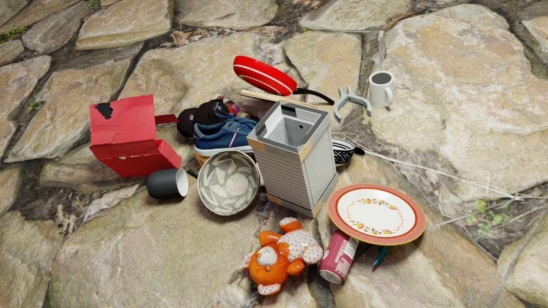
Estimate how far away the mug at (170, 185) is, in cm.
116.3
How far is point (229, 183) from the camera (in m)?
1.046
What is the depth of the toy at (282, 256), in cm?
90.7
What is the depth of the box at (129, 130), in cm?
114.5
